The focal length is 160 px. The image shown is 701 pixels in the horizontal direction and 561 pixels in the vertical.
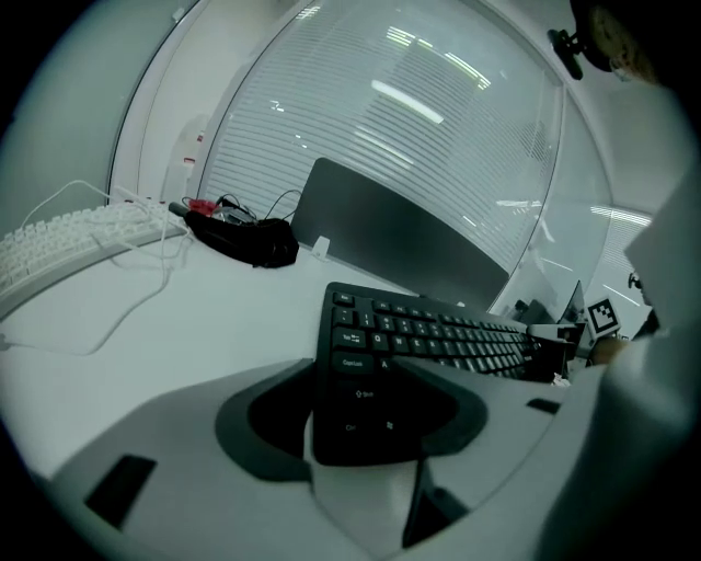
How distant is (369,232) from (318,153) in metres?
0.268

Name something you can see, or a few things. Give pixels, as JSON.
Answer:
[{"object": "keyboard", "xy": [438, 341]}]

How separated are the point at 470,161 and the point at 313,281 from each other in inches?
24.01

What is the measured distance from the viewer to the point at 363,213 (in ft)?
1.382

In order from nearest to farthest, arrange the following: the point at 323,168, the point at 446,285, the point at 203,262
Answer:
the point at 203,262 → the point at 323,168 → the point at 446,285

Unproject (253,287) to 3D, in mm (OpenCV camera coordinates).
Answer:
(-139, 11, 213)

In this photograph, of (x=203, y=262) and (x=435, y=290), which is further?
(x=435, y=290)

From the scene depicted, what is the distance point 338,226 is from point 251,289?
296 mm

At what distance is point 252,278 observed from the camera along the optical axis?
22.9 cm

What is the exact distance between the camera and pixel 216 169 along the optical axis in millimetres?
368

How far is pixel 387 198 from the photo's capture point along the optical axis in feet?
1.331

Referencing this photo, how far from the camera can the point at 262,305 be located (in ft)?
0.630

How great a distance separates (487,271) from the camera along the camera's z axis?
0.495 m

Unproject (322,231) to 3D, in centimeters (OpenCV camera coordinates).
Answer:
(-8.0, -13.3, 43.8)

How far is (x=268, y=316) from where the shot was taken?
18.2 centimetres

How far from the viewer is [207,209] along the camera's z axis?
1.115 feet

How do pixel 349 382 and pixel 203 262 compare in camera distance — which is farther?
pixel 203 262

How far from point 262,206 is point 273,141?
0.193 metres
